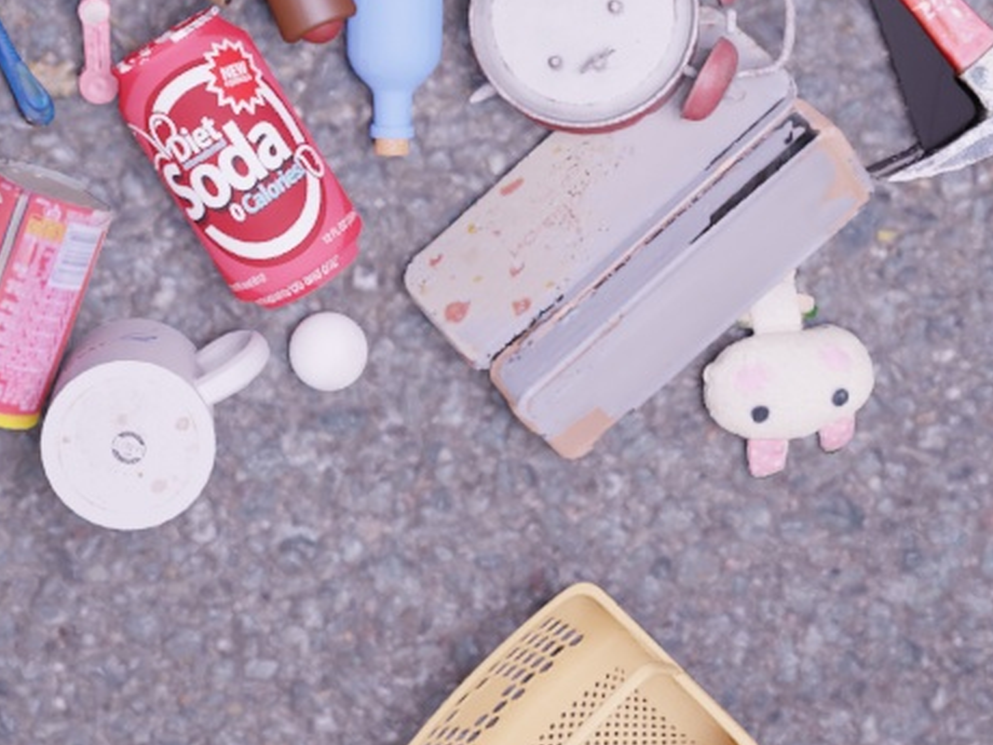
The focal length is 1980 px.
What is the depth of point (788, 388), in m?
1.002
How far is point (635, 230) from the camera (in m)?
0.971
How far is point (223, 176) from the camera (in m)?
0.951
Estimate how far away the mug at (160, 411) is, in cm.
99.2
